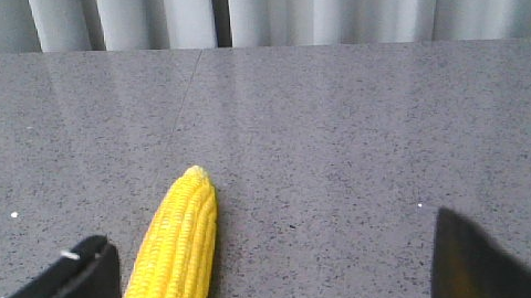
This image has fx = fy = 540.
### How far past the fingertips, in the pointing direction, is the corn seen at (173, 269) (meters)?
0.184

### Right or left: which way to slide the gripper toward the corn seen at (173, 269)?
left

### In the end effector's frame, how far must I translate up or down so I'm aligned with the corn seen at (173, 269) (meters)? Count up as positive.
-0.132

